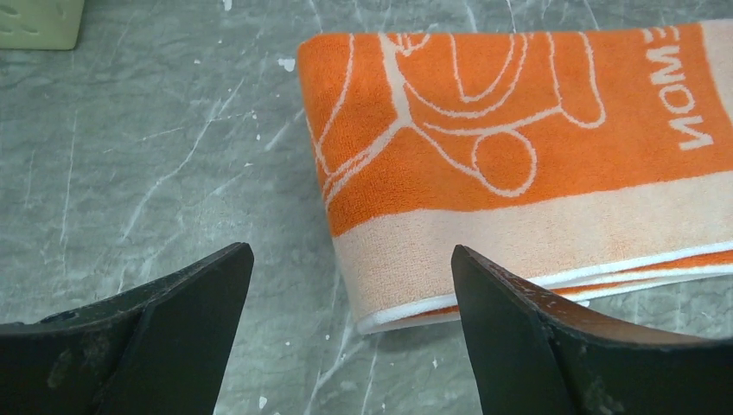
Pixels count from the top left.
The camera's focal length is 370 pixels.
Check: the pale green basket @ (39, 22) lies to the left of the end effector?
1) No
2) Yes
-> 2) Yes
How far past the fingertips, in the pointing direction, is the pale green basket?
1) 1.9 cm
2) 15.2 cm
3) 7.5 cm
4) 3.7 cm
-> 2) 15.2 cm
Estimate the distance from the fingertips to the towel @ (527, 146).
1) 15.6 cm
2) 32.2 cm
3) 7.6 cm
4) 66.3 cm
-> 1) 15.6 cm
